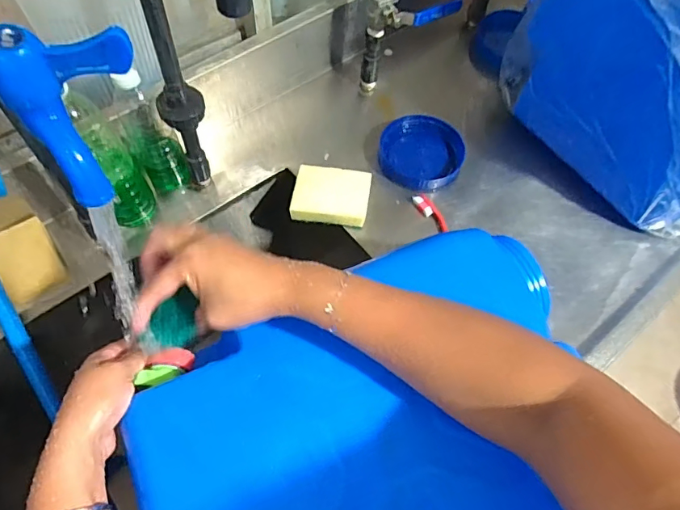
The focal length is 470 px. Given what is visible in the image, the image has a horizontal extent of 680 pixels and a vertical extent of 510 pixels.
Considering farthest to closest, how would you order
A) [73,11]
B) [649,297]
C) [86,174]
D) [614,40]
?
[649,297], [614,40], [73,11], [86,174]

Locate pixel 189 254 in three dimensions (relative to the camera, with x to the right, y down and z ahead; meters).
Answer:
(-0.117, 0.000, 0.367)

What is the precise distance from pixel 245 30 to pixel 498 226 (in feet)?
1.695

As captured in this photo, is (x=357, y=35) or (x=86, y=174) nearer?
(x=86, y=174)

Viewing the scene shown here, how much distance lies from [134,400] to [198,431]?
66 mm

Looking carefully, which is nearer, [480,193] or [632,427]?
[632,427]

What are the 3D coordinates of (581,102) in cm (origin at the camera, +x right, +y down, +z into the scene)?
(31.0, -19.4, 63.2)

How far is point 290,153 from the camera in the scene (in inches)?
28.37

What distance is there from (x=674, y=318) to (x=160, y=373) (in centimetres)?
173.4

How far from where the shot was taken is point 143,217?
0.639m

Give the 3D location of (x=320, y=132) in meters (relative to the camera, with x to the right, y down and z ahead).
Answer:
(-0.031, -0.187, 0.748)

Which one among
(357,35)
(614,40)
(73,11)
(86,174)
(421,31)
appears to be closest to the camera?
(86,174)

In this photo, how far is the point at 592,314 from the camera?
61.5 cm

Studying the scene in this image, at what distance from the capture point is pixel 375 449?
34.4cm

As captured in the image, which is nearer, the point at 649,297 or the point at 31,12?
the point at 31,12

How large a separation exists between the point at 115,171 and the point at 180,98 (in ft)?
0.408

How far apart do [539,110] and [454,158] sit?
0.134 meters

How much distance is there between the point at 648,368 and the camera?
1.428 meters

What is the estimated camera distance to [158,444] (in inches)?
14.09

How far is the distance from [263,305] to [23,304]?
383 millimetres

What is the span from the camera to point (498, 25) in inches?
32.41

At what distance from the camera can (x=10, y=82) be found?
0.228 m

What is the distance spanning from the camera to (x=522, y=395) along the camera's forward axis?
11.84 inches
